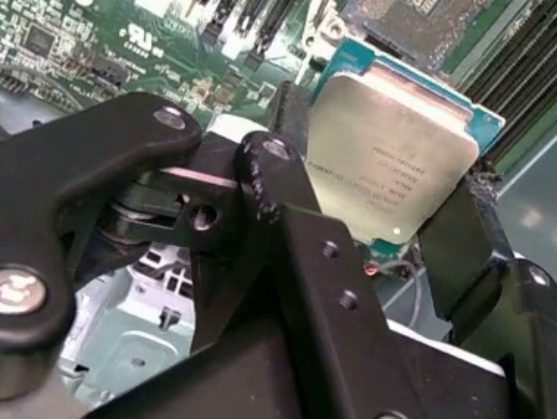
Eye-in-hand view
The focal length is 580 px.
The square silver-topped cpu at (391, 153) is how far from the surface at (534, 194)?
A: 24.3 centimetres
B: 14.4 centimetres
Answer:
B: 14.4 centimetres
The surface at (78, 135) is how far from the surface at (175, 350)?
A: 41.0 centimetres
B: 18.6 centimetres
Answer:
B: 18.6 centimetres
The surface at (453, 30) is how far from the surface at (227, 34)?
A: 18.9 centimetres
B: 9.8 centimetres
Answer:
B: 9.8 centimetres
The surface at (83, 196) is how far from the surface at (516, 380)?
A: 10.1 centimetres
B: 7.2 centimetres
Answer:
B: 7.2 centimetres
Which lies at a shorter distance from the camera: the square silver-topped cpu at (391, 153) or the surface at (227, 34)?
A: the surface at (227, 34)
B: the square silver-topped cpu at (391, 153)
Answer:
B: the square silver-topped cpu at (391, 153)
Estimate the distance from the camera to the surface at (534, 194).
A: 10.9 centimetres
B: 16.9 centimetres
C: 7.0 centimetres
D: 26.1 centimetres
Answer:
D: 26.1 centimetres
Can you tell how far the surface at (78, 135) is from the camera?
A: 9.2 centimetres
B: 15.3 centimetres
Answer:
A: 9.2 centimetres
